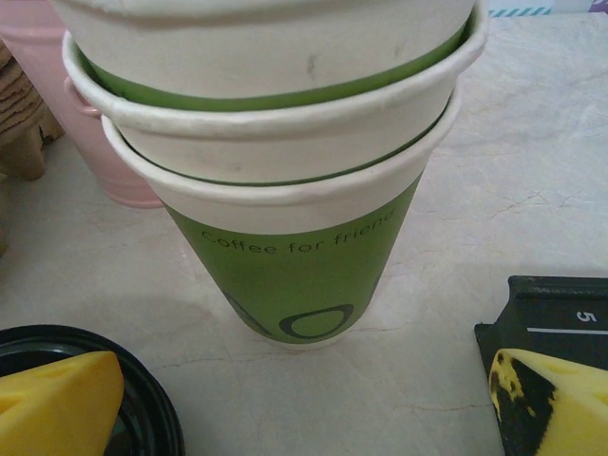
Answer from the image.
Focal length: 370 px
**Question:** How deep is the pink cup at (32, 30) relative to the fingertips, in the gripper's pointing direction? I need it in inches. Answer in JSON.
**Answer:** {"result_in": 3.7}

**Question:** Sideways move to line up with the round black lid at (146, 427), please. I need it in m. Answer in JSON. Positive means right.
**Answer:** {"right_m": -0.047}

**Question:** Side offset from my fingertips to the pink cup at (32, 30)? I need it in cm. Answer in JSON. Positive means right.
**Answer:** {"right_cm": -10.6}

